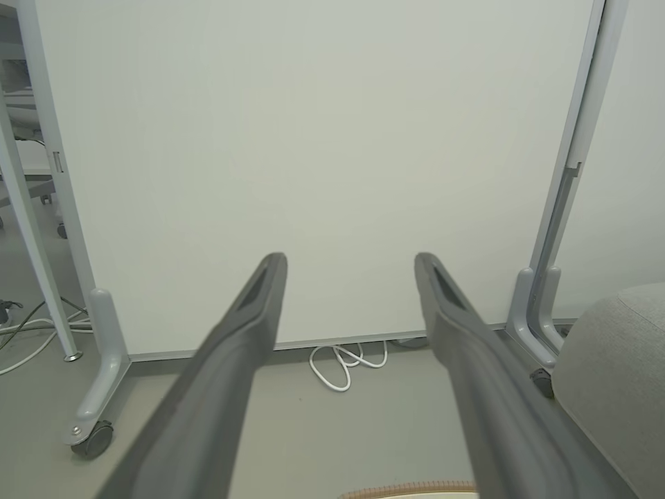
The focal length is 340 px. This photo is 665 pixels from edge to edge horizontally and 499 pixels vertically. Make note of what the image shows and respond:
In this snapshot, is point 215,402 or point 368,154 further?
point 368,154

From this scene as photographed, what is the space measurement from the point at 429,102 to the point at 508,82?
0.166m

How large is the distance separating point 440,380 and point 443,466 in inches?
8.32

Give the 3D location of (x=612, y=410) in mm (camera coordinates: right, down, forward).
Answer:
(423, 246, 471)

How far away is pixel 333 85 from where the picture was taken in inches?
23.39

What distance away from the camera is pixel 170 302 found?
0.736m

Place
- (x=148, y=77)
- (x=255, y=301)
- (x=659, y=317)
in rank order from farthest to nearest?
(x=148, y=77) → (x=659, y=317) → (x=255, y=301)

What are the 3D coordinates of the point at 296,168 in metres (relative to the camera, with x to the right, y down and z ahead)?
(-0.068, -0.155, 0.649)

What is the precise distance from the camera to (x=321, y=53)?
572mm

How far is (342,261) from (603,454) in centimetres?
55.8

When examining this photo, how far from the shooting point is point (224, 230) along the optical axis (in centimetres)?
68.4

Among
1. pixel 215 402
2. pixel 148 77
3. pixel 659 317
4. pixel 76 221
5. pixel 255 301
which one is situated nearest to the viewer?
pixel 215 402

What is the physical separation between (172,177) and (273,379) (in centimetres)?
49.5

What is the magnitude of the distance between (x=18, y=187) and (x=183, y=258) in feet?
1.333

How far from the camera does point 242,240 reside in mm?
697

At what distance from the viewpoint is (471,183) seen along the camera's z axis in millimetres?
696

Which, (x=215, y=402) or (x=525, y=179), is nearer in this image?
(x=215, y=402)

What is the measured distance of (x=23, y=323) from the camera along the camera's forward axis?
0.966 metres

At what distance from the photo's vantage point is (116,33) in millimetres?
535

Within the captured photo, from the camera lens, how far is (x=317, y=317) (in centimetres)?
79.0

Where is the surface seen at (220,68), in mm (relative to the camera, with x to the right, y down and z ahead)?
(-187, -305, 570)

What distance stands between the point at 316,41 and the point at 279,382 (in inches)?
28.01

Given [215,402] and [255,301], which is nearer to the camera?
[215,402]
